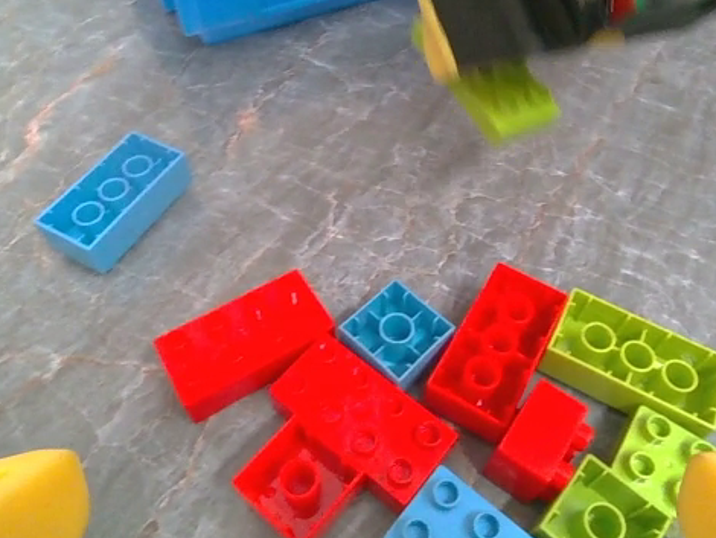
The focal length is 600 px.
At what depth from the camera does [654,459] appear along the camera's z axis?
0.201 metres

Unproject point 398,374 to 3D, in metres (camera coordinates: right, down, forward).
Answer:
(0.015, 0.040, 0.228)

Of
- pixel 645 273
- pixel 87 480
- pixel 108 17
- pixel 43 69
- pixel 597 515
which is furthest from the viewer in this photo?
pixel 108 17

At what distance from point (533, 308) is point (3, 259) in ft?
0.770

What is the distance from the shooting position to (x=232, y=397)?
23.2 centimetres

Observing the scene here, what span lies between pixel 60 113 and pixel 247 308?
180 mm

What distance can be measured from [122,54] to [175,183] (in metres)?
0.127

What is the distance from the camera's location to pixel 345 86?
34.2 cm

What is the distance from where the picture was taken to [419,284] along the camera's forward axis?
268mm

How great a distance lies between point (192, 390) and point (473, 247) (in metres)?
0.139

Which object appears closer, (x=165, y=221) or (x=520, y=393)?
(x=520, y=393)

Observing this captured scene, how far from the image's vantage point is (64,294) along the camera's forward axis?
26.4 cm

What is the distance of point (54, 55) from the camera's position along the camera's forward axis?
1.170ft

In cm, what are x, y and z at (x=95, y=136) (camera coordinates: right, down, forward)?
(-13.9, -7.0, 31.8)

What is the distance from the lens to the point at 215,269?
27.2 cm

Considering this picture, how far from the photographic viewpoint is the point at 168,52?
35.8cm

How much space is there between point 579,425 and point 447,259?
0.099 metres

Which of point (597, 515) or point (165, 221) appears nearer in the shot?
point (597, 515)

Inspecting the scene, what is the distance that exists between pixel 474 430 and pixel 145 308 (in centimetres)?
14.6

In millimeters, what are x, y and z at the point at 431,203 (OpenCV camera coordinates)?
(36, -32, 294)

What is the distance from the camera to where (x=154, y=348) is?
25.0 cm

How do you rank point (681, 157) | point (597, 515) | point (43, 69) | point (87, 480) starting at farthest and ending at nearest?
point (43, 69)
point (681, 157)
point (87, 480)
point (597, 515)

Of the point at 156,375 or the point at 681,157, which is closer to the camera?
the point at 156,375
